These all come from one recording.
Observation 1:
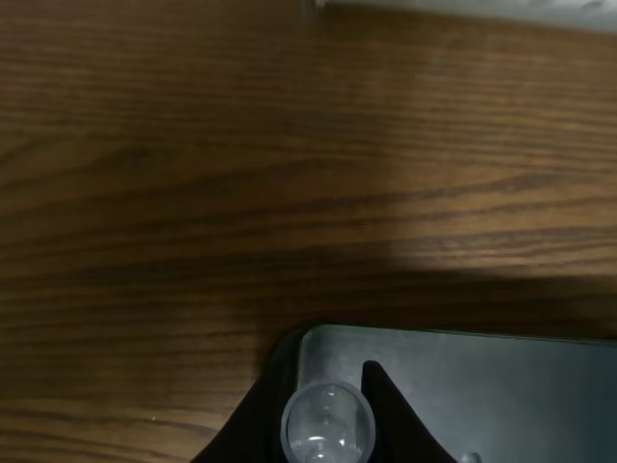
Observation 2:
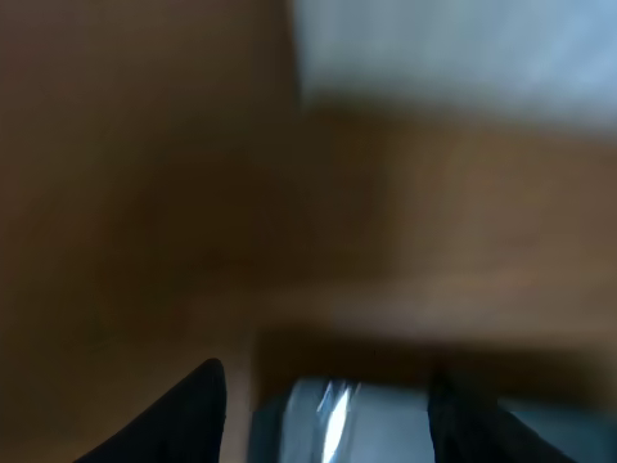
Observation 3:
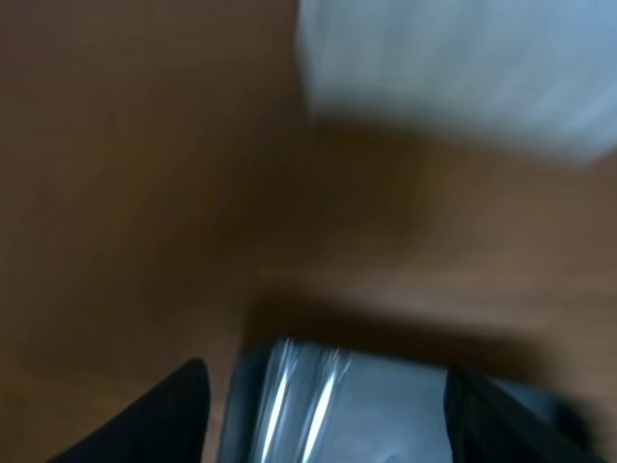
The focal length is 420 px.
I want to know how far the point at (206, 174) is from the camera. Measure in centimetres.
28.4
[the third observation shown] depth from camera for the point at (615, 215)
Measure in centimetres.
26.0
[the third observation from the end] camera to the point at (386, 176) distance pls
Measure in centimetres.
19.6
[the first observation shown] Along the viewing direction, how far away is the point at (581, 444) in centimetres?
18.1
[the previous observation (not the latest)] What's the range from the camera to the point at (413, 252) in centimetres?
22.3
